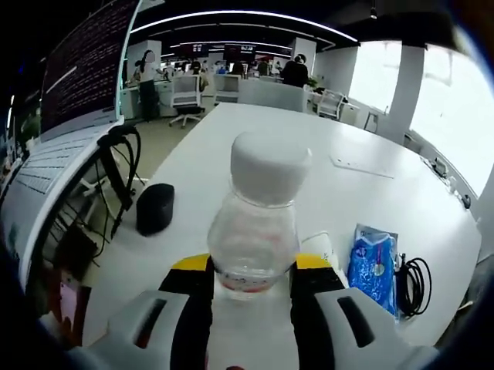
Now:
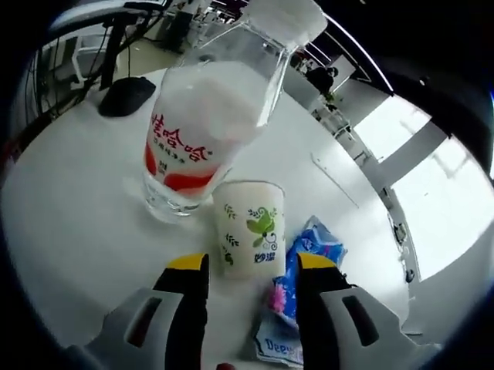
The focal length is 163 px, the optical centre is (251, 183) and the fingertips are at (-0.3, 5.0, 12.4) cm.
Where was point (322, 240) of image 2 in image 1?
[372, 241]
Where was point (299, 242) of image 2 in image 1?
[355, 254]
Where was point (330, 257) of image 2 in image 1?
[384, 252]
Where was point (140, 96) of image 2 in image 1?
[167, 204]
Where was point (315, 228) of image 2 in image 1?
[363, 235]
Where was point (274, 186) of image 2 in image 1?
[318, 237]
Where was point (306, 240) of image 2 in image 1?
[360, 249]
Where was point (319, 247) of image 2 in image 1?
[371, 248]
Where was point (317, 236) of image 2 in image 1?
[367, 241]
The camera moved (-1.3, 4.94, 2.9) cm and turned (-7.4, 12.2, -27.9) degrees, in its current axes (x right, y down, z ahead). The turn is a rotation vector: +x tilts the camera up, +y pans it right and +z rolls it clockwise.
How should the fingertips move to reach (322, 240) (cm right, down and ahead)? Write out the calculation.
Match in image 1: (372, 241)
Lens distortion: too large to triangulate
Estimated depth ≈ 20.3 cm
Right of the camera ≈ 9.8 cm
Down from the camera ≈ 7.9 cm
Offset = (right, down, depth) - fingertips = (9.8, 7.9, 20.3) - (-0.3, 5.0, 12.4) = (10.1, 2.9, 7.9) cm
Between the fingers? no
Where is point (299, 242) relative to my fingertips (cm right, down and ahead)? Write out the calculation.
Match in image 1: (355, 254)
Lens distortion: too large to triangulate
Estimated depth ≈ 19.0 cm
Right of the camera ≈ 6.0 cm
Down from the camera ≈ 7.4 cm
Offset = (right, down, depth) - fingertips = (6.0, 7.4, 19.0) - (-0.3, 5.0, 12.4) = (6.3, 2.4, 6.6) cm
Between the fingers? no
